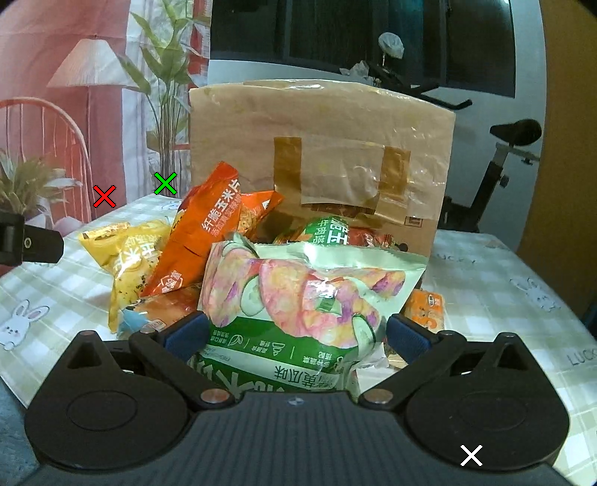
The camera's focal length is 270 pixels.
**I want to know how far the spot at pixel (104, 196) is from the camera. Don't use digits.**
five hundred forty-nine millimetres

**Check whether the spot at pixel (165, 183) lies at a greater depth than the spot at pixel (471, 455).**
yep

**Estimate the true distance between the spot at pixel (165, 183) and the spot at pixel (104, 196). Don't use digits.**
two hundred thirty-four millimetres

